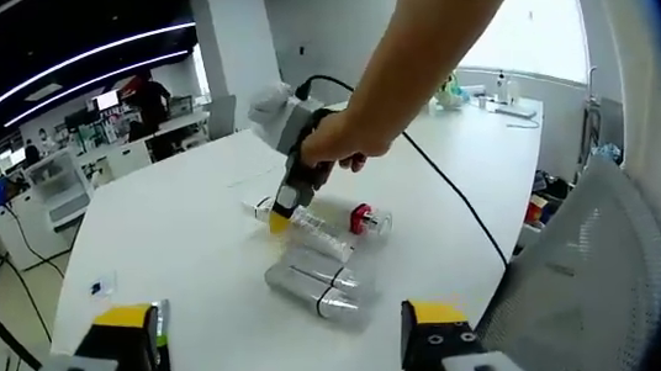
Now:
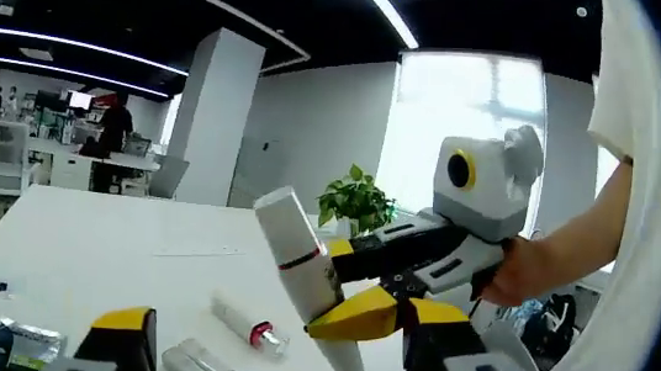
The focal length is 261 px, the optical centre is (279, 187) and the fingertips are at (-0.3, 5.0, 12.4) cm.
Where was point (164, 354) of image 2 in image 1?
[265, 275]
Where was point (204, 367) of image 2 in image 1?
[311, 274]
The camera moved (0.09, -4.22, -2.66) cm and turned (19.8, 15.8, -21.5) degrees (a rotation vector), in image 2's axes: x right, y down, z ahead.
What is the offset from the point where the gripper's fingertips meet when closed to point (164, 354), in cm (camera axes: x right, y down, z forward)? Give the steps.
In image 1: (265, 275)
Lens distortion: too large to triangulate
Estimated depth ~ 25.0 cm
Right of the camera ~ -14.2 cm
Down from the camera ~ 20.6 cm
Offset = (right, down, depth) - fingertips = (-14.2, 20.6, 25.0) - (-0.3, 5.0, 12.4) = (-13.9, 15.6, 12.6) cm
Would the fingertips close on that exact spot? no
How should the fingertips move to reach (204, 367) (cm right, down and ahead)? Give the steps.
In image 1: (311, 274)
Lens distortion: too large to triangulate
Estimated depth ~ 24.7 cm
Right of the camera ~ -9.0 cm
Down from the camera ~ 21.6 cm
Offset = (right, down, depth) - fingertips = (-9.0, 21.6, 24.7) - (-0.3, 5.0, 12.4) = (-8.7, 16.6, 12.3) cm
Would the fingertips close on that exact spot? no
